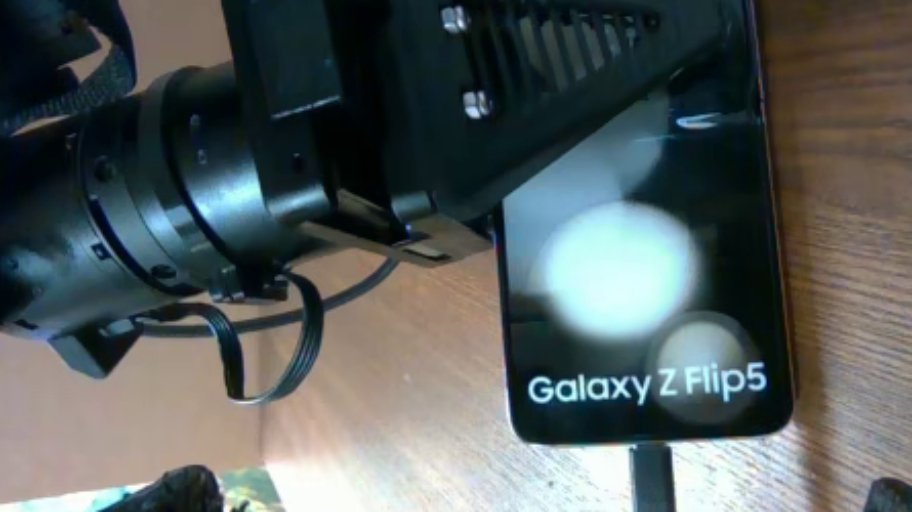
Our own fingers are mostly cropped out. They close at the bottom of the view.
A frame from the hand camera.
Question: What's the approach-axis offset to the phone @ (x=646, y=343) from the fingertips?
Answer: about 2.8 in

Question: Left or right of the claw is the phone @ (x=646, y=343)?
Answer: right

